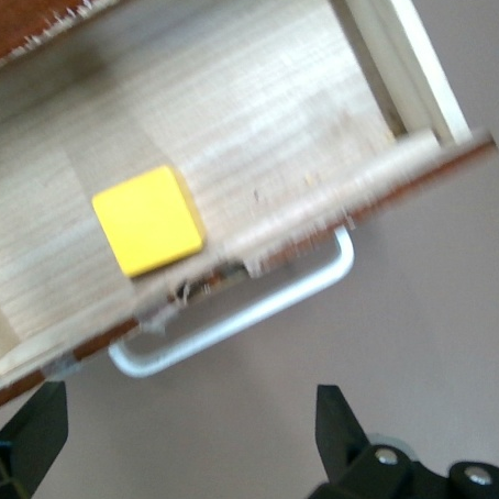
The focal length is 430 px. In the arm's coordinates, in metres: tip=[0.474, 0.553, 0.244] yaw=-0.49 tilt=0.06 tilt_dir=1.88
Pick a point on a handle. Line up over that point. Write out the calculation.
Handle: at (246, 315)
Going straight down, the gripper lands at: (211, 323)
Gap right in the image ~ 0.021 m
Gap up in the image ~ 0.005 m
Image right, in the arm's axes = (cos(yaw), sin(yaw)) = (cos(-0.49), sin(-0.49)) = (0.882, -0.471)
Image up, in the arm's axes = (-sin(yaw), cos(yaw)) = (0.471, 0.882)
Move = gap right * image right + gap up * image up = 0.021 * (0.882, -0.471) + 0.005 * (0.471, 0.882) = (0.021, -0.005) m
Target = tip + move = (0.474, 0.553) + (0.021, -0.005) = (0.495, 0.548) m
Length of the move = sqrt(0.021**2 + (-0.005)**2) = 0.022 m
Lined up to begin with (within 0.02 m)? 0.022 >= 0.02, so no
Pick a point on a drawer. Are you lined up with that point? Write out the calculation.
Drawer: at (254, 107)
Going straight down, the gripper lands at: (211, 323)
Gap right in the image ~ 0.028 m
Gap up in the image ~ 0.136 m
Image right, in the arm's axes = (cos(yaw), sin(yaw)) = (cos(-0.49), sin(-0.49)) = (0.882, -0.471)
Image up, in the arm's axes = (-sin(yaw), cos(yaw)) = (0.471, 0.882)
Move = gap right * image right + gap up * image up = 0.028 * (0.882, -0.471) + 0.136 * (0.471, 0.882) = (0.089, 0.107) m
Target = tip + move = (0.474, 0.553) + (0.089, 0.107) = (0.563, 0.660) m
Length of the move = sqrt(0.089**2 + 0.107**2) = 0.139 m
Lined up (within 0.02 m)? 0.139 >= 0.02, so no
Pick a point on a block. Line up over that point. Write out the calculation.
Block: at (146, 219)
Going straight down, the gripper lands at: (211, 323)
Gap right in the image ~ -0.034 m
Gap up in the image ~ 0.066 m
Image right, in the arm's axes = (cos(yaw), sin(yaw)) = (cos(-0.49), sin(-0.49)) = (0.882, -0.471)
Image up, in the arm's axes = (-sin(yaw), cos(yaw)) = (0.471, 0.882)
Move = gap right * image right + gap up * image up = -0.034 * (0.882, -0.471) + 0.066 * (0.471, 0.882) = (0.001, 0.074) m
Target = tip + move = (0.474, 0.553) + (0.001, 0.074) = (0.475, 0.627) m
Length of the move = sqrt(0.001**2 + 0.074**2) = 0.074 m
Lined up to begin with (within 0.02 m)? 0.074 >= 0.02, so no
